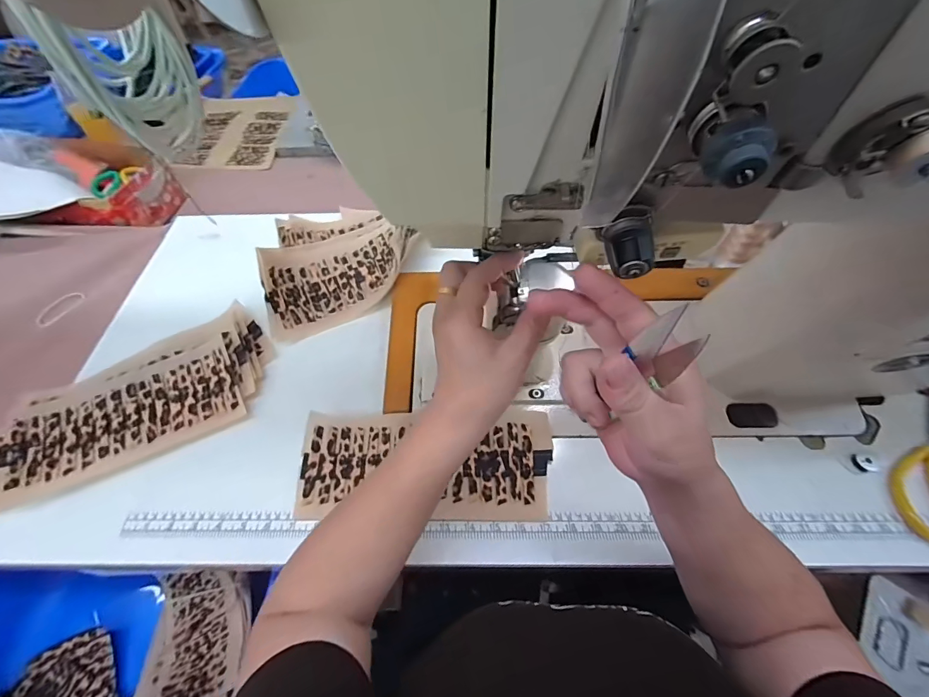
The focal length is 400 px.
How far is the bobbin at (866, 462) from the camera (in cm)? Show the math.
Opposite edges: (851, 463), (877, 463)
True size ≈ 2.8 cm
Size in pixels = 877 - 851 = 26 px
Distance from the camera = focal length * true size / size in pixels = 400 * 2.8 / 26 = 43.1 cm
